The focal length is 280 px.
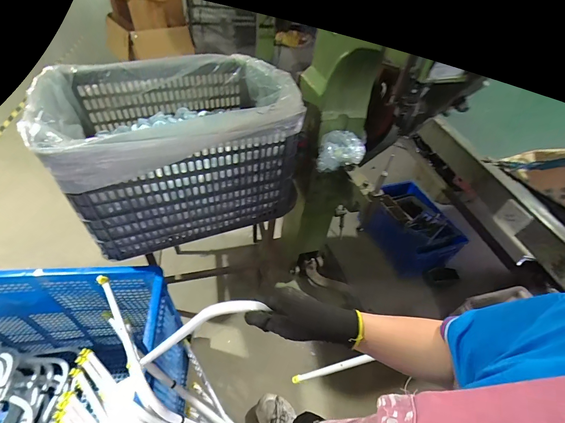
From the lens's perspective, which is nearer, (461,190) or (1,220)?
(1,220)

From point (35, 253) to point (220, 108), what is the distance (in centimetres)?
166.9

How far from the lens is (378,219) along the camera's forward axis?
1.609m

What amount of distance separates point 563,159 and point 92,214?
137.1cm

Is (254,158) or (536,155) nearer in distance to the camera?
(254,158)

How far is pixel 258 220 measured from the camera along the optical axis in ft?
3.333

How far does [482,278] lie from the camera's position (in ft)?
6.003

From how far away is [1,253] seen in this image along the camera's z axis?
1.709 metres

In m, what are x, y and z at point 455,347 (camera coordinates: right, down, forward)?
(0.212, 0.166, 0.342)

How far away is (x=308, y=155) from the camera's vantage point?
0.924 metres

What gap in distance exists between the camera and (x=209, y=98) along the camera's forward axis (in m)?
1.001

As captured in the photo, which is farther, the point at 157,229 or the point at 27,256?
the point at 27,256

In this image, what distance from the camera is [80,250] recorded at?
1886 millimetres

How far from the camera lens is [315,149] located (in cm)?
91.6

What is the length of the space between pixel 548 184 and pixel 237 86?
1095mm

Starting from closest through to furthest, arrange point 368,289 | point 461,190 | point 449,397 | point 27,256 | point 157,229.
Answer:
point 449,397
point 157,229
point 368,289
point 27,256
point 461,190

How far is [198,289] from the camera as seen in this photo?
150.7 centimetres

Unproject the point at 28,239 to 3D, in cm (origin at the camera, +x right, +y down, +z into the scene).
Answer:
(-157.5, 17.5, 173.5)

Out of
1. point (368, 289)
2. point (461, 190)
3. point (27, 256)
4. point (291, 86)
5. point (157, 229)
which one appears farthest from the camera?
point (461, 190)

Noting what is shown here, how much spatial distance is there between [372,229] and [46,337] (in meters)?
1.563

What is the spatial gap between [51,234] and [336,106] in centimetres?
191.0

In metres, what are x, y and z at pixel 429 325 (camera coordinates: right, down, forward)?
(0.206, 0.160, 0.392)

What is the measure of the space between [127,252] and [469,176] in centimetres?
122.3
